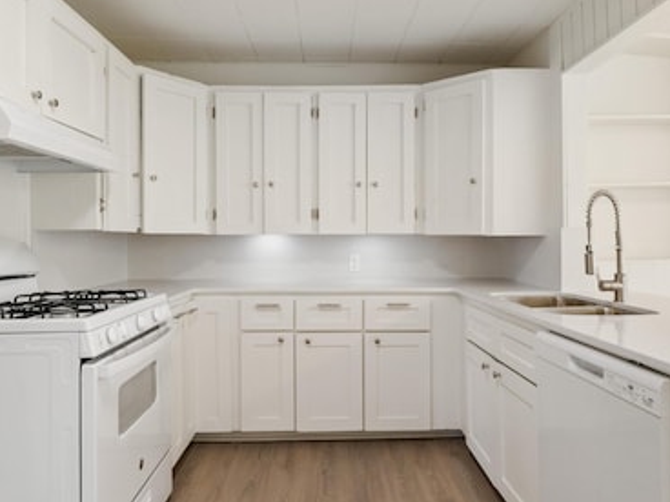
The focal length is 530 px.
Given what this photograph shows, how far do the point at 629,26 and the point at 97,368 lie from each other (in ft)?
8.44

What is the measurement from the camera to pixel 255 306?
3.28 m

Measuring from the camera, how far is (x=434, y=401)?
3.30m

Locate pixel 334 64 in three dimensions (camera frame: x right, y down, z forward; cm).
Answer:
(-1, -139, 388)

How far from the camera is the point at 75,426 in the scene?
1.67 metres

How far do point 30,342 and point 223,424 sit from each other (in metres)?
1.80

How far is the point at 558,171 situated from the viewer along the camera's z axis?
3.12 m

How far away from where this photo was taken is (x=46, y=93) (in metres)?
2.06

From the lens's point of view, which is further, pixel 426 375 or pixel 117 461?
pixel 426 375

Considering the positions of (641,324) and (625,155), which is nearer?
(641,324)

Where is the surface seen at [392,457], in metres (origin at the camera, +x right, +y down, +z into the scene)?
(0.33, 1.19, 3.07)

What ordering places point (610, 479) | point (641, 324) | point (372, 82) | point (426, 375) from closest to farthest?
point (610, 479) → point (641, 324) → point (426, 375) → point (372, 82)

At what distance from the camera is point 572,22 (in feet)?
9.46

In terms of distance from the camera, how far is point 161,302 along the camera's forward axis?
2.38 meters

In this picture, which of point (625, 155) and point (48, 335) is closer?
point (48, 335)

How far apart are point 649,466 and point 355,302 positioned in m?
2.08

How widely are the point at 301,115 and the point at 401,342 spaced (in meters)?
1.63

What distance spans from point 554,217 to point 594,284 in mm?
451

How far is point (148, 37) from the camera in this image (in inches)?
131

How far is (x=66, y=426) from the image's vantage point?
5.44 feet

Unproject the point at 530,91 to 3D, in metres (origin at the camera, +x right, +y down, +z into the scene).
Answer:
(1.21, -0.98, 3.22)

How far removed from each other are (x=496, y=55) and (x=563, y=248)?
1562 mm

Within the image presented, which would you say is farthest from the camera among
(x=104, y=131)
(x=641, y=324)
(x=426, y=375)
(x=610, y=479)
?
(x=426, y=375)
